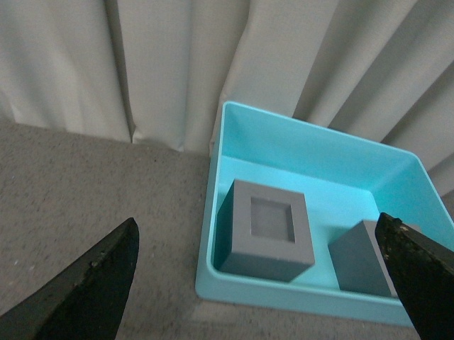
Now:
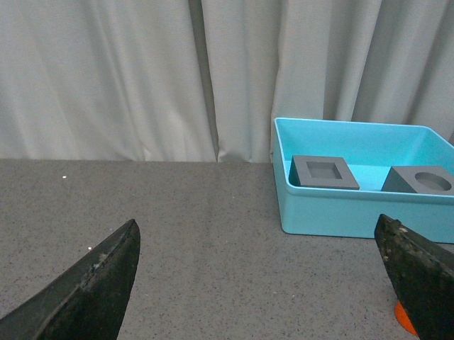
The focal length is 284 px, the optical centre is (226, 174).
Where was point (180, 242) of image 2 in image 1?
hidden
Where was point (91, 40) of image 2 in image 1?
out of view
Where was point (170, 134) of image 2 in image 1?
[55, 91]
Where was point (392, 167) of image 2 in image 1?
[363, 222]
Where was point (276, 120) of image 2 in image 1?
[226, 104]
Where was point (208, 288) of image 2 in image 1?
out of view
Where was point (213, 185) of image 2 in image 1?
[113, 187]
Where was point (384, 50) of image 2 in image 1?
[407, 39]
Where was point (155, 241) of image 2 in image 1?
out of view
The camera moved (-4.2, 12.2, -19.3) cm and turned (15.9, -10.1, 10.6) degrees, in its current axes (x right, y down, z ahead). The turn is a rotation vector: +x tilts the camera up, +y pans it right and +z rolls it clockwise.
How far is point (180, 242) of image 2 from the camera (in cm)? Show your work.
Match in image 1: hidden, so can't triangulate
Depth by eye ≈ 43.9 cm
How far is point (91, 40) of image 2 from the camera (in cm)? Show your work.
Match in image 1: out of view, so can't triangulate
Depth by eye ≈ 49.4 cm
